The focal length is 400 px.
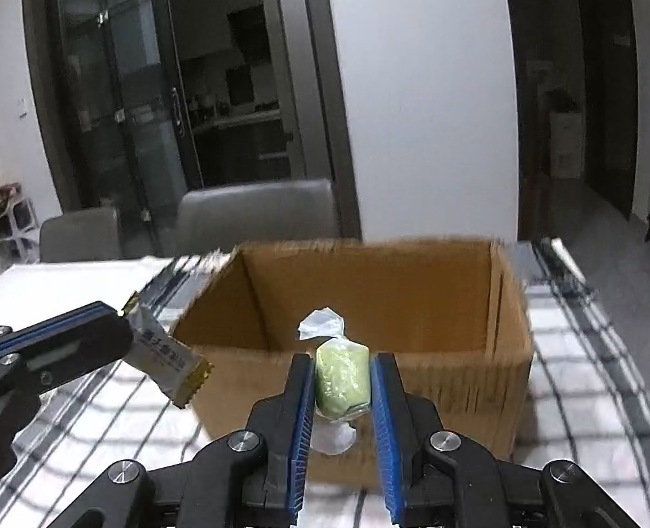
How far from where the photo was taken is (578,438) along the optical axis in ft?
0.893

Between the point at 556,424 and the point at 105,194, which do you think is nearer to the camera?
the point at 556,424

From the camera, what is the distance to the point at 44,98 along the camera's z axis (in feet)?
5.087

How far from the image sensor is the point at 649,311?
1349 mm

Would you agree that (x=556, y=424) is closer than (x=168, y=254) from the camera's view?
Yes

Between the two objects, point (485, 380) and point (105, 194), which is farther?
point (105, 194)

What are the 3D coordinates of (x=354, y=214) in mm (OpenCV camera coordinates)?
(112, -185, 1494)

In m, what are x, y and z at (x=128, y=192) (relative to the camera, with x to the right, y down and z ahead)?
(-0.982, -0.353, 1.801)

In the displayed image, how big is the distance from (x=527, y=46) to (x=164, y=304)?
354.7 centimetres

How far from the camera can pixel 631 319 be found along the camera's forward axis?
52.90 inches

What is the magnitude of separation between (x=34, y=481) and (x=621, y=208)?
3171 mm

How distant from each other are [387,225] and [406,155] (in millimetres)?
277

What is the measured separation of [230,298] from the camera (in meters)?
0.345

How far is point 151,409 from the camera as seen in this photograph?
0.401m

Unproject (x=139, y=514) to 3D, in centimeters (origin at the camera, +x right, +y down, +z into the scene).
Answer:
(-3.5, 4.7, 5.8)

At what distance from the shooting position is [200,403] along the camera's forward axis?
0.267 m

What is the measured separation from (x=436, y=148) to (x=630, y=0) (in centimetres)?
193.7

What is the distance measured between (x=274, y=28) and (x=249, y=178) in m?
2.197

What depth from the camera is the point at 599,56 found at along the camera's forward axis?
218.8 centimetres

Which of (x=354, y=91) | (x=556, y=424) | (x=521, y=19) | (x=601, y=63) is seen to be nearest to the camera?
(x=556, y=424)

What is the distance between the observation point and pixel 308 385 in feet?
0.346

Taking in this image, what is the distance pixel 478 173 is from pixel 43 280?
138.1 centimetres

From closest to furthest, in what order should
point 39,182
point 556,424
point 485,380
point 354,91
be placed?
point 485,380 < point 556,424 < point 354,91 < point 39,182
